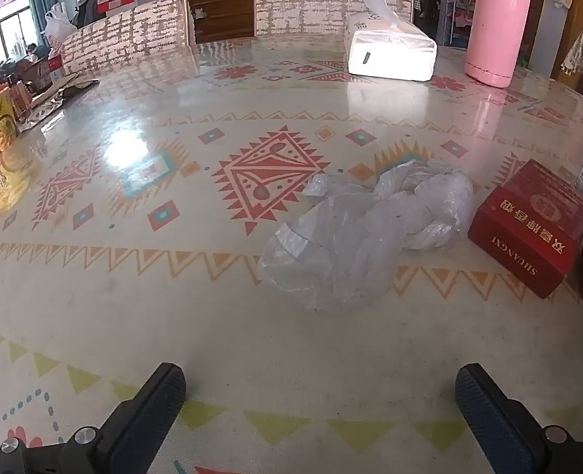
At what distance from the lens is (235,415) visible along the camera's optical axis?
0.102m

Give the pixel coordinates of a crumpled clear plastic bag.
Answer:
(364,234)

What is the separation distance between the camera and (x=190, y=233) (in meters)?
0.167

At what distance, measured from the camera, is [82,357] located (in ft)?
0.393

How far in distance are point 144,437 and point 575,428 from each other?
0.167 m

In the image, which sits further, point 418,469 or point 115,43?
point 115,43

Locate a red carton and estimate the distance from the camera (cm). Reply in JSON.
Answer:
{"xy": [527, 227], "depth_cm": 12.3}

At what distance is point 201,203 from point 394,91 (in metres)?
0.226

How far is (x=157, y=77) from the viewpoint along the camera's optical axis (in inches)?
15.46

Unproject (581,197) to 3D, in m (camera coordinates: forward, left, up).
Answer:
(0.138, -0.180, 0.032)

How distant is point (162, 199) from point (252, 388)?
132mm

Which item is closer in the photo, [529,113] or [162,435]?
[162,435]

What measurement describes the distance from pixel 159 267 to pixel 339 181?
113 millimetres

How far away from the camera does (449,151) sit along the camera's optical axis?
20.8cm

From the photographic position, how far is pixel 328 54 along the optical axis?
0.389 m

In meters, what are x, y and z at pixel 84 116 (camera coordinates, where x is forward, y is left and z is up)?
(0.340, 0.279, 0.168)

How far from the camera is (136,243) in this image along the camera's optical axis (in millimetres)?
166

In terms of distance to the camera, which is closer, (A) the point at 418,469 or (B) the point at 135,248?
(A) the point at 418,469

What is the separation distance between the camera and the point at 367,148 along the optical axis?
0.211m
